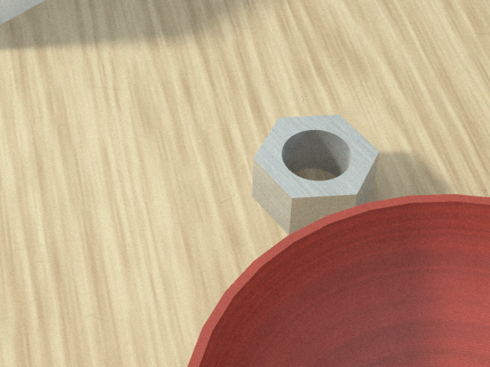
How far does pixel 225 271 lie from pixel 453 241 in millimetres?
80

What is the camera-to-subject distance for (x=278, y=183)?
38.6 cm

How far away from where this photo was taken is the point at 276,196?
15.40 inches

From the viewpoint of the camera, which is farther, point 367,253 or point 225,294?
point 367,253

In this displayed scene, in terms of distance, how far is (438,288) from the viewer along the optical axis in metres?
0.357

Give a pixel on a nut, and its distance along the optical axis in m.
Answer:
[315,151], 0.412 m

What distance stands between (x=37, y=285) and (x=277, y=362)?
0.301ft

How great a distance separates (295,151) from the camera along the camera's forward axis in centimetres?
40.9

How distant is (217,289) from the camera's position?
1.250 feet

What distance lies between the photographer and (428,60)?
0.460m

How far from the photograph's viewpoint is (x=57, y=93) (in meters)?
0.442

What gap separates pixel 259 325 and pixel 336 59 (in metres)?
0.160

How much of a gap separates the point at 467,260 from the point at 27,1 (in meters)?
0.223

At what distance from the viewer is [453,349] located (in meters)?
0.356

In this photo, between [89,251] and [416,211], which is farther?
[89,251]

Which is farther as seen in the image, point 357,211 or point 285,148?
point 285,148

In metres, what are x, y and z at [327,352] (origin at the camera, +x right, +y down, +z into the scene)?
(0.025, 0.052, 0.348)

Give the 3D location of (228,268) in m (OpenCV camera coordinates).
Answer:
(-0.006, 0.029, 0.387)
